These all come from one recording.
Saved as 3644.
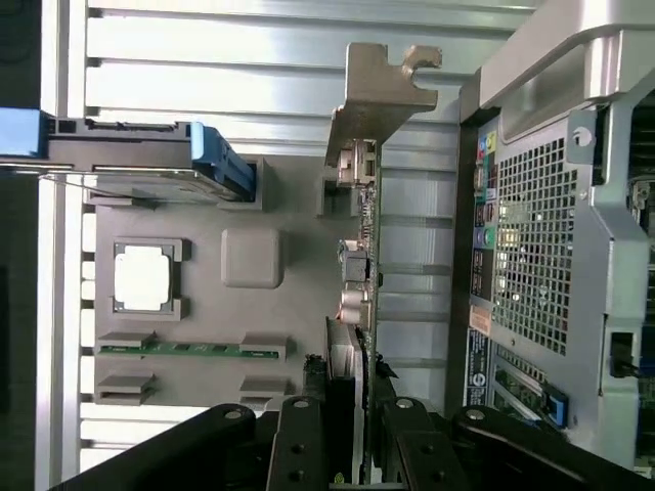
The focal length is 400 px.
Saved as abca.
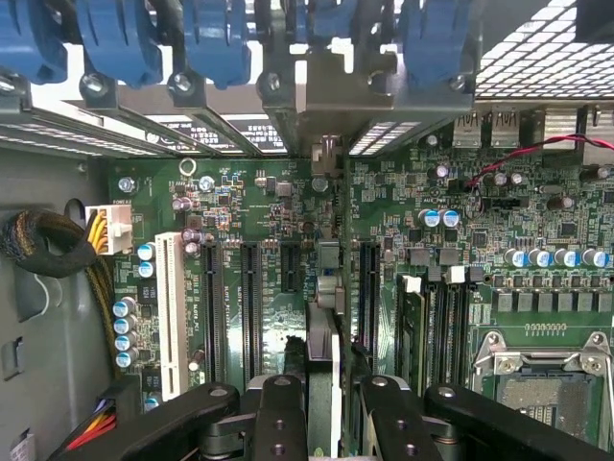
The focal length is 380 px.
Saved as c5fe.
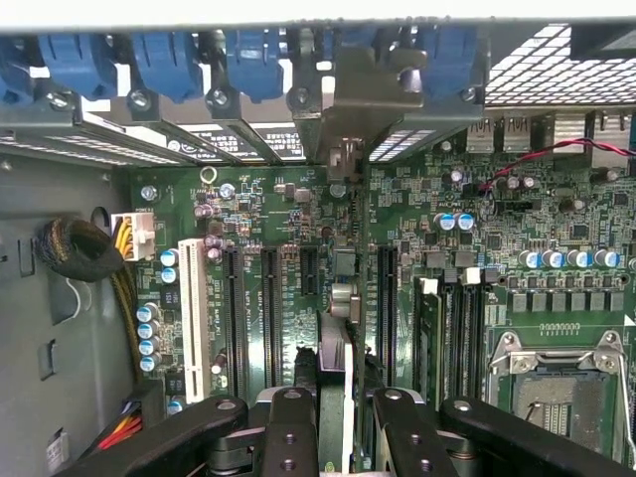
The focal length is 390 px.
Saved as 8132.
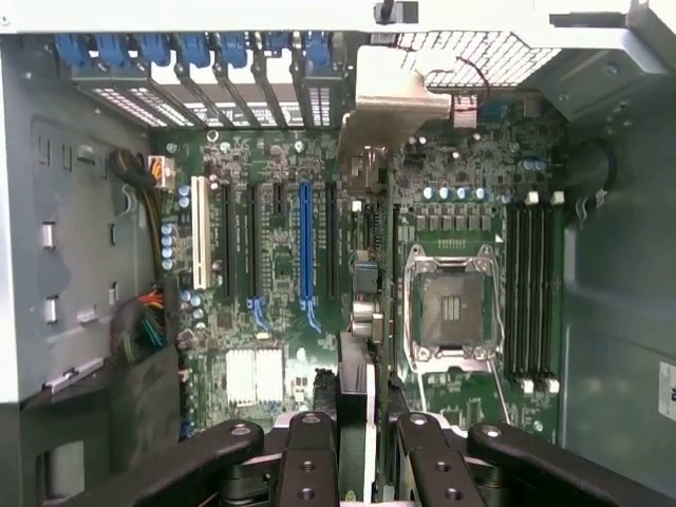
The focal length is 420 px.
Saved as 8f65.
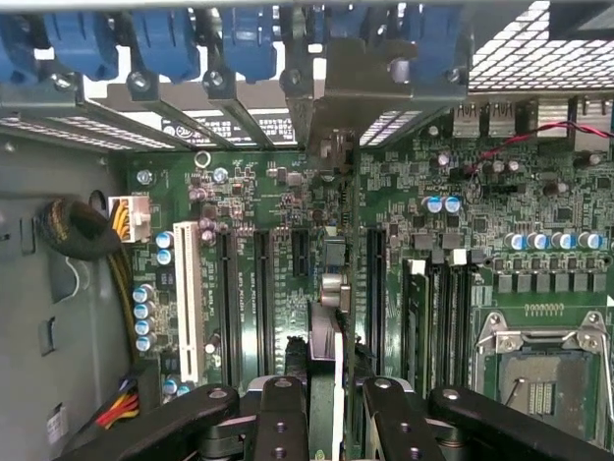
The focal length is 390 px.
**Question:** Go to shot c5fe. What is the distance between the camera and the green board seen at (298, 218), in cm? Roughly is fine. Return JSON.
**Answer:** {"estimate_cm": 21}

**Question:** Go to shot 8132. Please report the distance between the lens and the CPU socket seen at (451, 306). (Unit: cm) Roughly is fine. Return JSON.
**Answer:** {"estimate_cm": 33}

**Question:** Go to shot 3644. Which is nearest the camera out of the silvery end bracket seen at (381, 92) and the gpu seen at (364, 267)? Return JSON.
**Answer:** {"estimate": "silvery end bracket"}

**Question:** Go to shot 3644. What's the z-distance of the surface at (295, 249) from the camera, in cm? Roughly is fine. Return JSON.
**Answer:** {"estimate_cm": 33}

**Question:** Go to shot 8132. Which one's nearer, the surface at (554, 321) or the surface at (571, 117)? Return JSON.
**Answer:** {"estimate": "surface at (571, 117)"}

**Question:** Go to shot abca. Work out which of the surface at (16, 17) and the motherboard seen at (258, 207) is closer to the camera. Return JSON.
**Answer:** {"estimate": "surface at (16, 17)"}

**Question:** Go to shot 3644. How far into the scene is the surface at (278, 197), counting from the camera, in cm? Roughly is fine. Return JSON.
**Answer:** {"estimate_cm": 33}

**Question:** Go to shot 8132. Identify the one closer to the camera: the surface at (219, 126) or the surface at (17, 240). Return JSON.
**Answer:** {"estimate": "surface at (17, 240)"}

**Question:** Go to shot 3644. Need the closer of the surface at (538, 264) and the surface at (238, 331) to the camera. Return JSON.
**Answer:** {"estimate": "surface at (538, 264)"}

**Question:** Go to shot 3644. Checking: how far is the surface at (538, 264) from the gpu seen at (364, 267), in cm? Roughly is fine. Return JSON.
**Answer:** {"estimate_cm": 13}

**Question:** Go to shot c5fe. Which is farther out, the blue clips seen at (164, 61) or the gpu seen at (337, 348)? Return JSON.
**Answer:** {"estimate": "gpu"}

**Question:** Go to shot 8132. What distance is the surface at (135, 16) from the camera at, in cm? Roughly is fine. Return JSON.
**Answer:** {"estimate_cm": 17}

